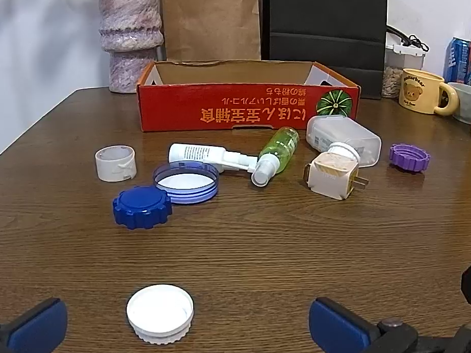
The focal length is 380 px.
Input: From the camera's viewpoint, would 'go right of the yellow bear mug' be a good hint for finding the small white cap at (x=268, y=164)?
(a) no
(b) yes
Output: a
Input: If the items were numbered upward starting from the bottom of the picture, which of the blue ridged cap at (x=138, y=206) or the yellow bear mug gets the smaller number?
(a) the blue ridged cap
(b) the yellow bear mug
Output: a
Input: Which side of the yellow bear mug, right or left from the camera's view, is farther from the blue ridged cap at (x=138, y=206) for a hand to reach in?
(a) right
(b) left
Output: a
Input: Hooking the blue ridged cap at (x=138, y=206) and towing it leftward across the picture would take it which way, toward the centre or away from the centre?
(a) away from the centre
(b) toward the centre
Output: a
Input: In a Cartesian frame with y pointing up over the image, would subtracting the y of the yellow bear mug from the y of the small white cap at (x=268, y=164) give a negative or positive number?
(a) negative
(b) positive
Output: a
